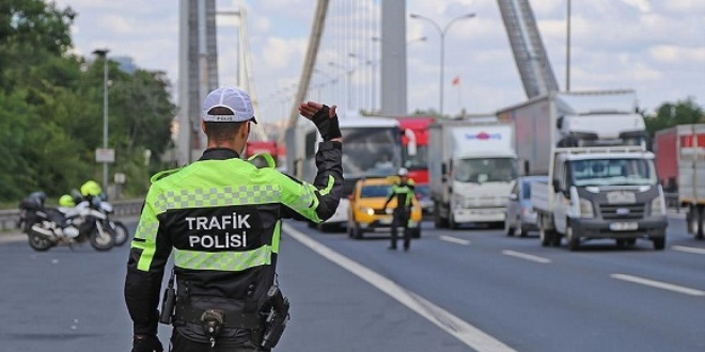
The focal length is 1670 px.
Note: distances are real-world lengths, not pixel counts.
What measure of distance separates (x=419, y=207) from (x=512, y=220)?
3529 millimetres

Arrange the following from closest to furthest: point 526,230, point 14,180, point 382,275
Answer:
point 382,275 < point 526,230 < point 14,180

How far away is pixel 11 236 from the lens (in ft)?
147

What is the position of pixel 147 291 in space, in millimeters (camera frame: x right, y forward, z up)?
(-744, 6066, -421)

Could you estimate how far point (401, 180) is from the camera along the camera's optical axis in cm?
3262

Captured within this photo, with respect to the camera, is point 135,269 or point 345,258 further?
point 345,258

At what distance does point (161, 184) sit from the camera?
613 centimetres

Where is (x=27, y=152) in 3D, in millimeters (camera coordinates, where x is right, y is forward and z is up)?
(-13874, 71188, 1025)

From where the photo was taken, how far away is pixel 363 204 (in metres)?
40.5

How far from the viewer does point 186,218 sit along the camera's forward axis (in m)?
6.07

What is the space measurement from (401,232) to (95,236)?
1082 centimetres

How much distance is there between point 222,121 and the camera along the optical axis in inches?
240

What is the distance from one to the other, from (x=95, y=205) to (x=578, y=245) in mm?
9535

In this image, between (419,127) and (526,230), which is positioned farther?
(419,127)

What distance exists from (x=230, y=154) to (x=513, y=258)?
2296cm

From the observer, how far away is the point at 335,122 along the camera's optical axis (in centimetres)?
647

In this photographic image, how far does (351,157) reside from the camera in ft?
163

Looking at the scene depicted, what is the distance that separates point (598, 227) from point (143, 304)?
82.6 feet

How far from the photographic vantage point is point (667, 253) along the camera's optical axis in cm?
3022

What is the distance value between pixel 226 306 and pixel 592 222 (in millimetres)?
25225

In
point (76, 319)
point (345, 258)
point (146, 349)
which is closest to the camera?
point (146, 349)

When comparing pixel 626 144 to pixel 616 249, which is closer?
pixel 616 249

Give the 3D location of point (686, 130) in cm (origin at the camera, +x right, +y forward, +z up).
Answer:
(710, 3550, 97)
